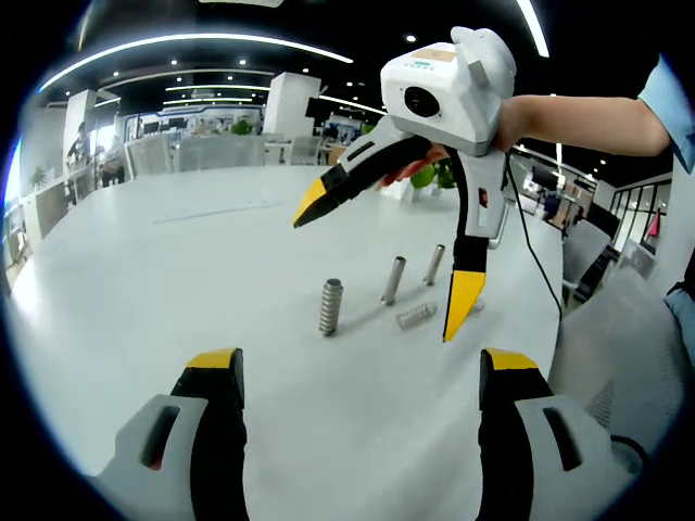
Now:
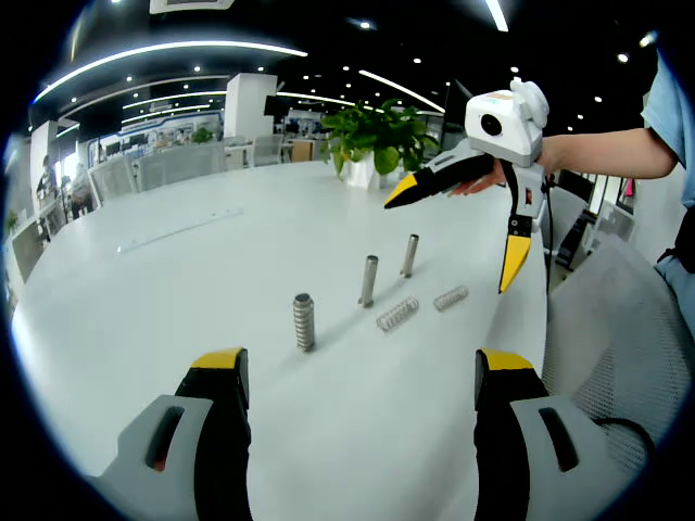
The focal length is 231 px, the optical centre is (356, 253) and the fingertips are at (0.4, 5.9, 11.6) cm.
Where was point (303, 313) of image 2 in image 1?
[332, 296]
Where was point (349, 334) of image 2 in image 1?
[368, 327]
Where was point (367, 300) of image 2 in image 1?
[390, 298]
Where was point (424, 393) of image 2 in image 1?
[432, 390]
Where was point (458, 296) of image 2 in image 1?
[475, 308]
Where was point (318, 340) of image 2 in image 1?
[339, 327]
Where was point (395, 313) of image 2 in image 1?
[415, 314]
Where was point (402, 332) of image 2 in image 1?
[418, 332]
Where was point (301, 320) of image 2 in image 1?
[328, 304]
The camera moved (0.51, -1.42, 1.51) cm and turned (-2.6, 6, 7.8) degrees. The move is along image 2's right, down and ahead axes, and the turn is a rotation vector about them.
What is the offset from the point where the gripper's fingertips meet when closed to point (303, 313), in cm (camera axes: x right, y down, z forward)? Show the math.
Same point in image 1: (332, 296)
Lens distortion: too large to triangulate
Depth: about 15.9 cm
Right of the camera: about -3.8 cm
Down from the camera: about 4.3 cm
From the fingertips = (right, down, depth) - fingertips = (-3.8, 4.3, 15.9) - (0.4, 5.9, 11.6) = (-4.2, -1.6, 4.3) cm
Would the fingertips close on that exact spot? no
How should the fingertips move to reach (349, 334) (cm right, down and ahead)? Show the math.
Same point in image 1: (368, 327)
Lens distortion: too large to triangulate
Depth: about 20.5 cm
Right of the camera: about -0.7 cm
Down from the camera: about 7.6 cm
From the fingertips = (right, down, depth) - fingertips = (-0.7, 7.6, 20.5) - (0.4, 5.9, 11.6) = (-1.1, 1.7, 8.9) cm
Would the fingertips close on that exact spot? no
